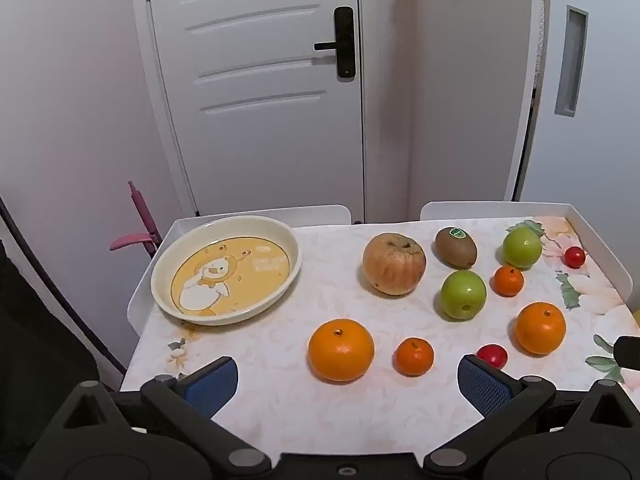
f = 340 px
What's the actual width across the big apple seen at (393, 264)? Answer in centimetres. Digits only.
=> 7.2
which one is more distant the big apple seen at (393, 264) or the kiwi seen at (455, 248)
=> kiwi
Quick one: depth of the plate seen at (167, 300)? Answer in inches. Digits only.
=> 15.2
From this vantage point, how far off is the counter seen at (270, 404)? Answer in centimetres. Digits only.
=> 30.7
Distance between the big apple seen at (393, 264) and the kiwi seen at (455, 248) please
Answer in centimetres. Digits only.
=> 10.9
